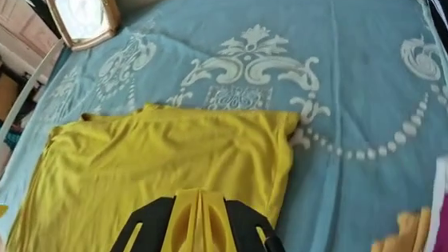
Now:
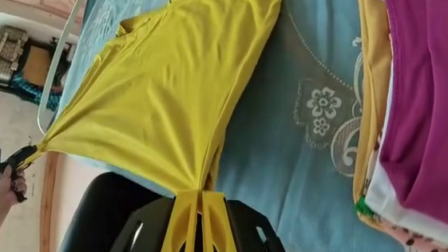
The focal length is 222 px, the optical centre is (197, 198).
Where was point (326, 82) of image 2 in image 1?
out of view
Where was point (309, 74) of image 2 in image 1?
out of view
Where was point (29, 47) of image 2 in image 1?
[0, 75]
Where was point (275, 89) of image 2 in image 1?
out of view
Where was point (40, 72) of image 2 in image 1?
[4, 104]
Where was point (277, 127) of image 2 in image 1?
out of view
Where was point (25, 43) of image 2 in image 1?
out of view
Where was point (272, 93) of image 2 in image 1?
out of view
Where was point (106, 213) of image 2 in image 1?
out of view
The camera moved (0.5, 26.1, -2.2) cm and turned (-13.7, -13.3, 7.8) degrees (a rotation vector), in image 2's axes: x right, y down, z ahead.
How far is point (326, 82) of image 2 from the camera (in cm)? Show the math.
In image 1: out of view, so can't triangulate
Depth ≈ 21.7 cm
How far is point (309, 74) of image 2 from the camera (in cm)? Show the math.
In image 1: out of view, so can't triangulate
Depth ≈ 23.0 cm
